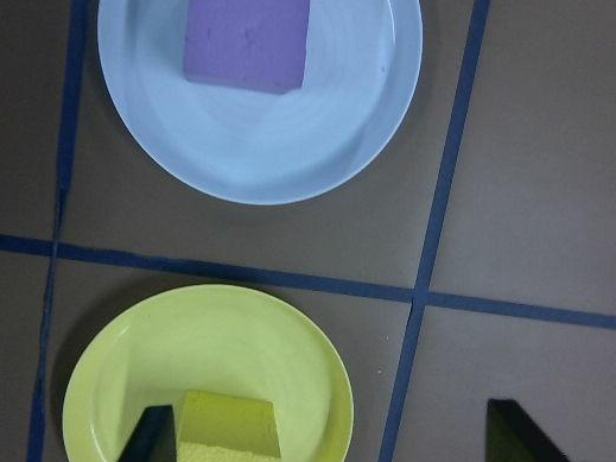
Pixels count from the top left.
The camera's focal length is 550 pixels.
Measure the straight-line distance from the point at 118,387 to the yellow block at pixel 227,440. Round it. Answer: 9 centimeters
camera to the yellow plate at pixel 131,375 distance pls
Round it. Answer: 36 centimeters
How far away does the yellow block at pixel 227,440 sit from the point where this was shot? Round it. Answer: 34 centimeters
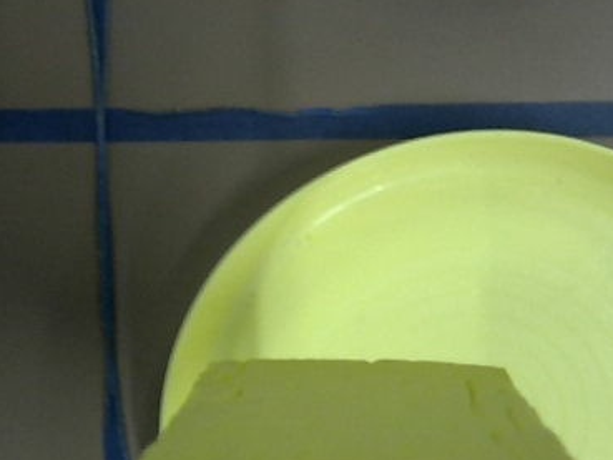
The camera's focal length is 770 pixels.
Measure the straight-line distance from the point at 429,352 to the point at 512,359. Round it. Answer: 3 centimeters
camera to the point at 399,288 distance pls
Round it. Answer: 25 centimeters
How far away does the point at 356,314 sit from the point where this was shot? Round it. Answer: 25 centimeters
